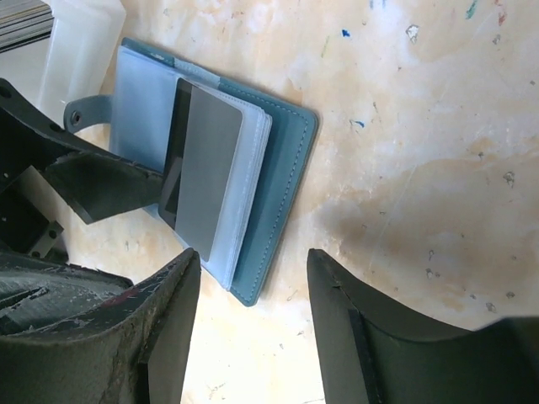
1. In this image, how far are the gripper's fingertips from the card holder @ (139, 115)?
0.132 m.
